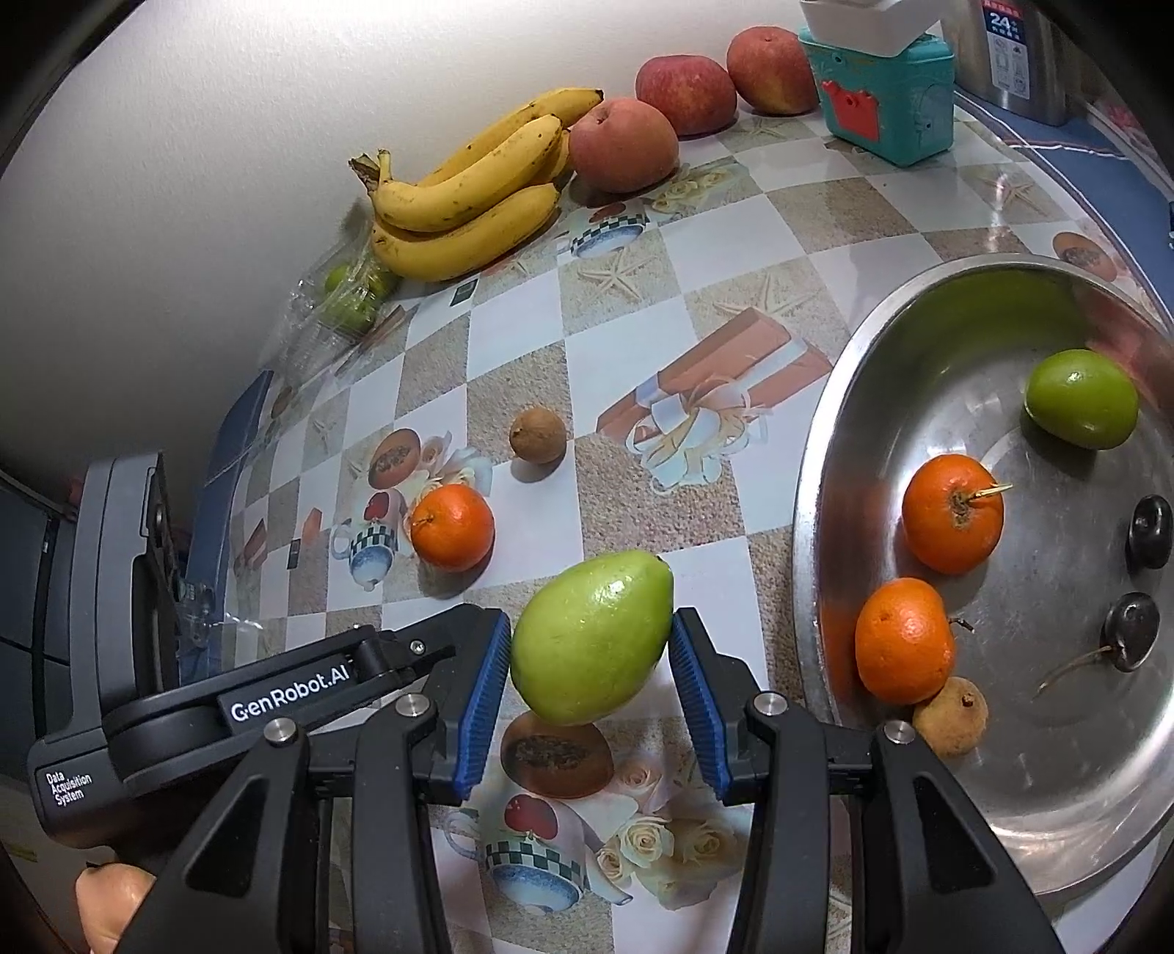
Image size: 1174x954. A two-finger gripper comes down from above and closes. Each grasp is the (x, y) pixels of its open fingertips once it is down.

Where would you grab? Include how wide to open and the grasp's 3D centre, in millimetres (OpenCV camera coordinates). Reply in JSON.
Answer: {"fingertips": [[446, 593], [489, 472]], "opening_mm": 61, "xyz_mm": [-55, 13, 207]}

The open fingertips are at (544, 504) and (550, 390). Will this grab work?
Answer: Yes

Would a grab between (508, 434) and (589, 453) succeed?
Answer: Yes

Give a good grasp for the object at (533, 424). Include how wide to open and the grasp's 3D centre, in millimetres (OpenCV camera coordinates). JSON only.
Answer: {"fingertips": [[516, 484], [578, 401]], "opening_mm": 47, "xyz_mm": [-17, -28, 204]}

